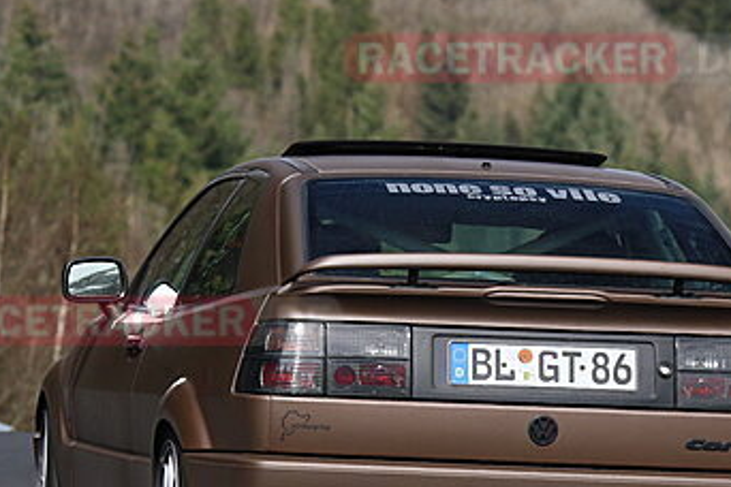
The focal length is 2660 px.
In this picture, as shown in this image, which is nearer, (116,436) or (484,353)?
(484,353)

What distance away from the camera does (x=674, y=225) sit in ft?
29.6

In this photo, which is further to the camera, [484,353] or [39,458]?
[39,458]

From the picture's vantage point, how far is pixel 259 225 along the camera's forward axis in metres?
8.84

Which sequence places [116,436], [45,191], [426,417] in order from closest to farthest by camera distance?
[426,417], [116,436], [45,191]

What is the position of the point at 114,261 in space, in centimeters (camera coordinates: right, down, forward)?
(-98, 7, 1052)

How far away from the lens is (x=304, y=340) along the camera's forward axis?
8.01m

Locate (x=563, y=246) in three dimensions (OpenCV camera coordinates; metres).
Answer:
(0.66, 0.01, 8.88)

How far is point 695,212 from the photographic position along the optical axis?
9083 millimetres

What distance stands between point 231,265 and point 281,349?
39.8 inches

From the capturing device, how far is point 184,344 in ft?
29.2

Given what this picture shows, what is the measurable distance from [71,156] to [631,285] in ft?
203

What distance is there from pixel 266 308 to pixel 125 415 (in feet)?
4.98

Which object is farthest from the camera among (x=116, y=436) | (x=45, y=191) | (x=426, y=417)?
(x=45, y=191)

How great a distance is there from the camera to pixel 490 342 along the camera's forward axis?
7.97 meters

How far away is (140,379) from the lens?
938 cm

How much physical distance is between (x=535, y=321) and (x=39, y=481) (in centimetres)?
340

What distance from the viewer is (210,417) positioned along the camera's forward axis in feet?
27.4

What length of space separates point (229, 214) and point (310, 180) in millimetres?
600

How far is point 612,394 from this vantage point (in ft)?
26.1

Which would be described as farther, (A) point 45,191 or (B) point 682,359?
(A) point 45,191

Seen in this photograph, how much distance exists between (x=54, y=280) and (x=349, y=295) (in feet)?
187

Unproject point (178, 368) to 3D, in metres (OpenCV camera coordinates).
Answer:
(-0.62, 0.41, 8.86)
